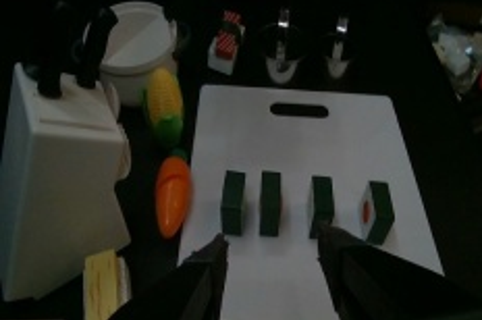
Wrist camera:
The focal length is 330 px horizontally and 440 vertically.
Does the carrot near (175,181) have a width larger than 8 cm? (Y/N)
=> N
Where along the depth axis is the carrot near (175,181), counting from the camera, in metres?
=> 0.34 m
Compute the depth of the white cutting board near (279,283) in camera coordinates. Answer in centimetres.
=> 33 cm
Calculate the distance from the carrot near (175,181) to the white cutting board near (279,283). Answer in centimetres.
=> 13 cm
